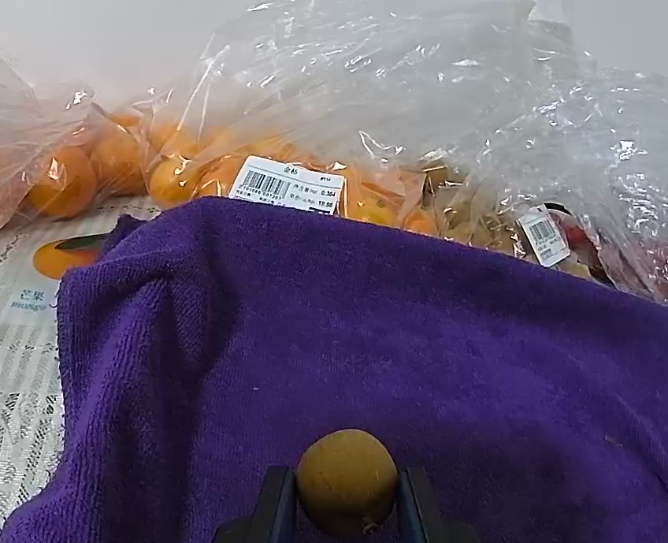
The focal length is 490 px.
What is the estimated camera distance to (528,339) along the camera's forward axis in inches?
9.16

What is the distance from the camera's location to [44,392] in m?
0.150

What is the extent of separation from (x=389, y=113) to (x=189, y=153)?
124 mm

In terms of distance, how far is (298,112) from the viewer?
280 millimetres

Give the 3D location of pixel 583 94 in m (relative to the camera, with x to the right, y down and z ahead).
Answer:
(0.175, -0.134, 0.301)

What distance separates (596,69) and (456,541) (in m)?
0.358

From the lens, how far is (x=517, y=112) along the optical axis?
305 millimetres

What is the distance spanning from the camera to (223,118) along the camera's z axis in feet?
0.883

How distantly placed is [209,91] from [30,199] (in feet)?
0.386

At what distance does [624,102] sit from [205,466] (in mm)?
340

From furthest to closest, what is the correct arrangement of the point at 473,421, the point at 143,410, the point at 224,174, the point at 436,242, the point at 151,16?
the point at 151,16 → the point at 224,174 → the point at 436,242 → the point at 473,421 → the point at 143,410

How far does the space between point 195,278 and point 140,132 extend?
0.485 feet

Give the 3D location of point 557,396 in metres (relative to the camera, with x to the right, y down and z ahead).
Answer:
(0.105, 0.055, 0.205)

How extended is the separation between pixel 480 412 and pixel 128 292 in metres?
0.141

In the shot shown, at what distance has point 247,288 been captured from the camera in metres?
0.202

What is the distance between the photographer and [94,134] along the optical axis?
0.838 ft

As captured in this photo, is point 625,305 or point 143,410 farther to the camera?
point 625,305

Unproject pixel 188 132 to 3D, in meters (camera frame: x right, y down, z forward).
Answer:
(-0.082, -0.082, 0.263)

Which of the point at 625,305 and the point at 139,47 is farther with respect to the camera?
the point at 139,47

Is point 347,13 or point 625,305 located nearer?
point 625,305

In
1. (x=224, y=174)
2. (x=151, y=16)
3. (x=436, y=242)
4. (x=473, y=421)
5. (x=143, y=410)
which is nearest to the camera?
(x=143, y=410)

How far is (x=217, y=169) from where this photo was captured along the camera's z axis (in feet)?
0.854

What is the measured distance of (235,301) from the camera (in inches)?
7.75
